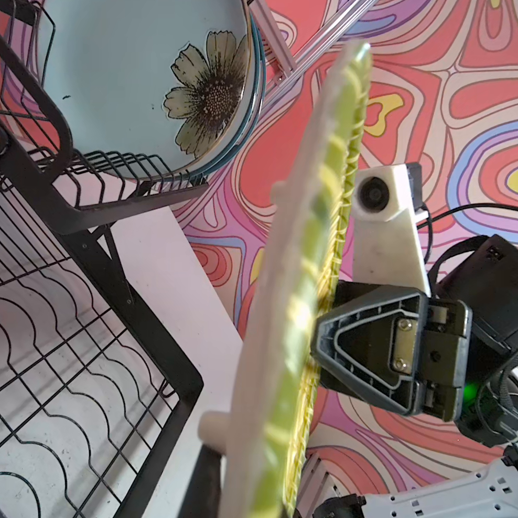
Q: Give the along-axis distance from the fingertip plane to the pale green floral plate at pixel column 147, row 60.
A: 30.0 centimetres.
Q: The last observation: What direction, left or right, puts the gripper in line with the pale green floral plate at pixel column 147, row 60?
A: Left.
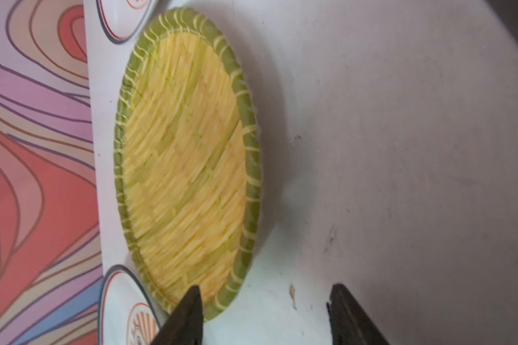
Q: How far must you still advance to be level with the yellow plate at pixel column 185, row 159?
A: 9.6 centimetres.
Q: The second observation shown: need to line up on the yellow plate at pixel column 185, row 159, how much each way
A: 4.9 centimetres left, 0.2 centimetres up.
